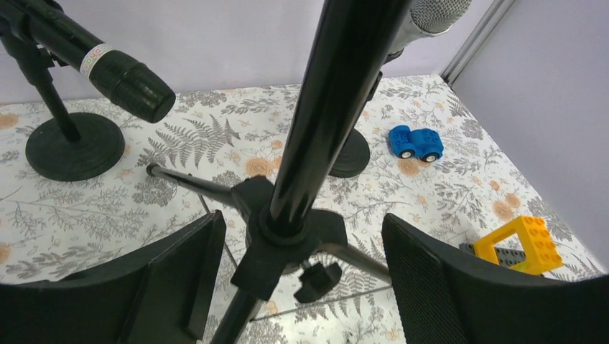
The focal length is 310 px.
[request] If the camera had to face the black microphone at x=119, y=75 squarely, which way would it rotate, right or left? Format: JSON
[reply] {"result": "left"}
[request] Seen from the wrist camera, if the black microphone at x=119, y=75 were carried over to a box held by the gripper, which way would the black microphone at x=119, y=75 move, left or right? Format: JSON
[reply] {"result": "right"}
[request] Which way should a virtual pan shift the view, right or left, so that the round-based holder at x=66, y=161 drifts toward the edge? Format: JSON
[reply] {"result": "right"}
